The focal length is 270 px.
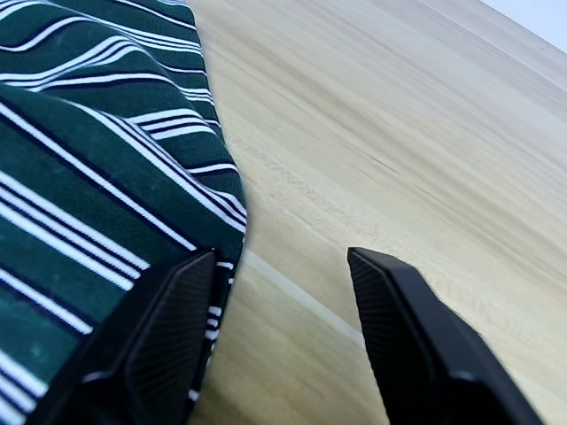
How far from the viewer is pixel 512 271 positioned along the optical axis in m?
0.138

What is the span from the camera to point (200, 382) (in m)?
0.081

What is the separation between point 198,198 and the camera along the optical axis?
4.09 inches

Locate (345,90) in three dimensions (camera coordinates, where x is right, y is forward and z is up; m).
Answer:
(0.042, 0.185, 0.096)

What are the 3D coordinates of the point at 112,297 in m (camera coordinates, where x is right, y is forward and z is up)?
(-0.052, 0.082, -0.020)

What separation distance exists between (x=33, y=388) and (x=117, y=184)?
6.3cm

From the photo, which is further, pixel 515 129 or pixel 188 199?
pixel 515 129

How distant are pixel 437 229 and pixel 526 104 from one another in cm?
23.6

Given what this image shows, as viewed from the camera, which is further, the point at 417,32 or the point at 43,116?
the point at 417,32

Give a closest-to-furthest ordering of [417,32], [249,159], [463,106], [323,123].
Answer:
1. [249,159]
2. [323,123]
3. [463,106]
4. [417,32]

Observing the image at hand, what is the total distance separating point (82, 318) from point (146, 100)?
89 mm

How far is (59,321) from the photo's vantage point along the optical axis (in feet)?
0.244

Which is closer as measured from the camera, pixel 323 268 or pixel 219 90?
pixel 323 268

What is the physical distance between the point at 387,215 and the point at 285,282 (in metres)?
0.067

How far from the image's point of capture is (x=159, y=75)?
0.123m

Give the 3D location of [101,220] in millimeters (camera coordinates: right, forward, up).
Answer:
(-60, 89, 3)

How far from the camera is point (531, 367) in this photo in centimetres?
11.0

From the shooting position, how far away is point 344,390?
90 millimetres

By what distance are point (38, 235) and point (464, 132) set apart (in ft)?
0.822

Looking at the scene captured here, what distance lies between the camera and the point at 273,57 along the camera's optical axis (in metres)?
0.181

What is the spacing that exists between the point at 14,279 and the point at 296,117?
141 mm

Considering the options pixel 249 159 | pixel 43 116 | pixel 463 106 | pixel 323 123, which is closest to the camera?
pixel 43 116

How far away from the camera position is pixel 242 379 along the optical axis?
84 mm
